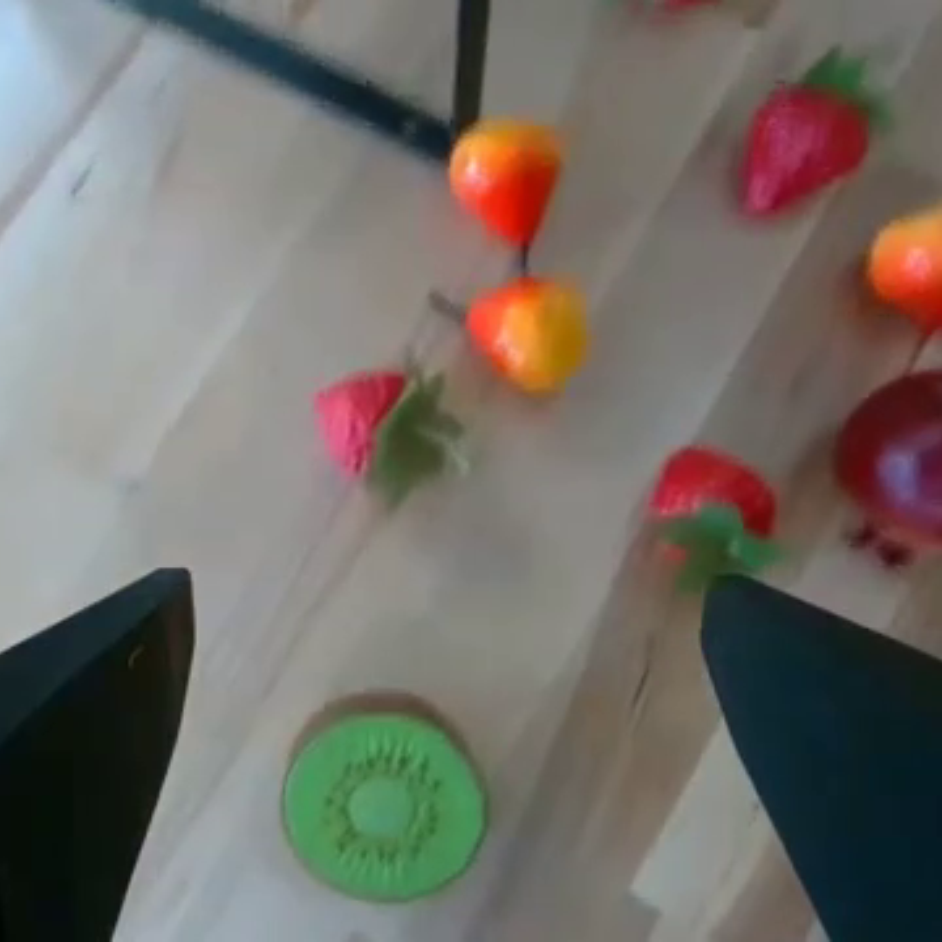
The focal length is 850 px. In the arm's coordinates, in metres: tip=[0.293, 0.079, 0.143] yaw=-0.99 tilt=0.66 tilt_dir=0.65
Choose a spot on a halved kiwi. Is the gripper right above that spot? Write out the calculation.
Halved kiwi: pixel (385, 802)
Where the gripper would land: (434, 696)
Offset right in the picture ≈ -0.013 m
Offset up in the picture ≈ -0.026 m
Picture right, in the arm's axes = (cos(yaw), sin(yaw)) = (cos(-0.99), sin(-0.99)) = (0.549, -0.836)
Picture up, in the arm's axes = (-sin(yaw), cos(yaw)) = (0.836, 0.549)
Move = offset right · picture right + offset up · picture up = -0.013 · (0.549, -0.836) + (-0.026) · (0.836, 0.549) = (-0.029, -0.003) m
New position = tip + move = (0.293, 0.079) + (-0.029, -0.003) = (0.264, 0.076) m
Distance to move = √((-0.029)² + (-0.003)²) = 0.029 m
Lined up (within 0.02 m)? 0.029 ≥ 0.02, so no
